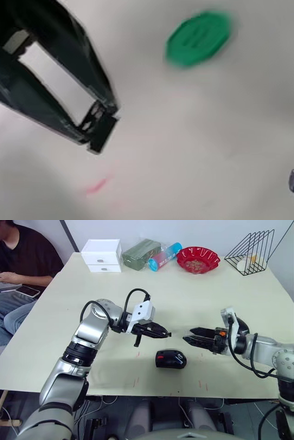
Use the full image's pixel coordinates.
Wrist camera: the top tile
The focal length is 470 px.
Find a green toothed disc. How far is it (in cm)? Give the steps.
Position in the image: (198, 38)
Opposite edges: (173, 64), (225, 12)
Apparent span = √((225 - 173)² + (64 - 12)²) = 74 px
Real span ≈ 4.7 cm
Distance = focal length × real span / apparent span = 470 × 4.7 / 74 = 29.9 cm
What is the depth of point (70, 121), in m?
0.156
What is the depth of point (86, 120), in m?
0.158
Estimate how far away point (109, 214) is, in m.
0.274
